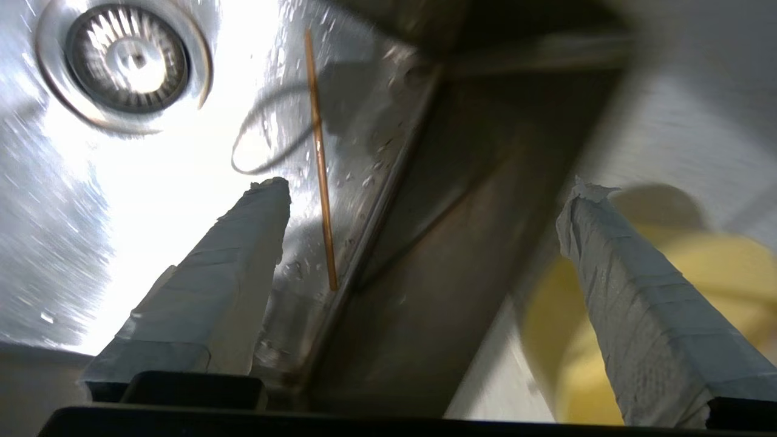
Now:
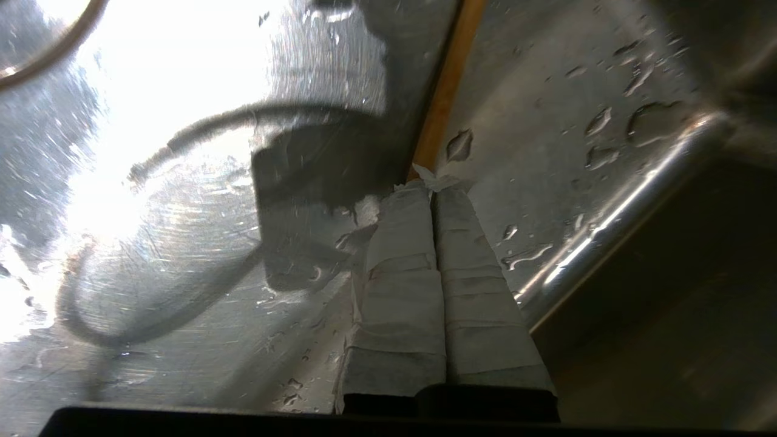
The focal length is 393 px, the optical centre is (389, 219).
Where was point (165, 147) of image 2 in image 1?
[236, 137]
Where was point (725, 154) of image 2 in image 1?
[444, 82]
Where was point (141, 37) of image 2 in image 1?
[222, 103]
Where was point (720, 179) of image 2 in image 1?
[444, 92]
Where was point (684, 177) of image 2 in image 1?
[435, 96]
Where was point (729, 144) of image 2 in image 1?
[445, 78]
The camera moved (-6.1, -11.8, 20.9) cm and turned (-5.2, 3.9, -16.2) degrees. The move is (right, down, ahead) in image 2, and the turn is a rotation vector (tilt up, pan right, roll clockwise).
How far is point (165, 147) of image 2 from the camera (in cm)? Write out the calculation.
Match in image 1: (236, 137)
Lens distortion: small
With the camera's turn undone = (236, 137) rotated by (5.2, -3.9, 16.2) degrees = (236, 50)
Disparity in y = 50 - 147 = -97 px
Pixels from centre = 50 - 219 = -169 px
Depth = (focal length × move down - pixels from centre × move ahead) / disparity = (393 × (-11.8) - (-169) × 20.9) / (-97) = (-4637.4 - (-3532.1)) / (-97) = -1105.3 / (-97) = 11.4 cm
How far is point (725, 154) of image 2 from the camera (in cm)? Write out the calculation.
Match in image 1: (444, 82)
Lens distortion: small
With the camera's turn undone = (444, 82) rotated by (5.2, -3.9, 16.2) degrees = (461, 61)
Disparity in x = 461 - 725 = -264 px
Pixels from centre = 461 - 389 = 72 px
Depth = (focal length × move right - pixels from centre × move ahead) / disparity = (393 × (-6.1) - 72 × 20.9) / (-264) = (-2397.3 - 1504.8) / (-264) = -3902.1 / (-264) = 14.8 cm
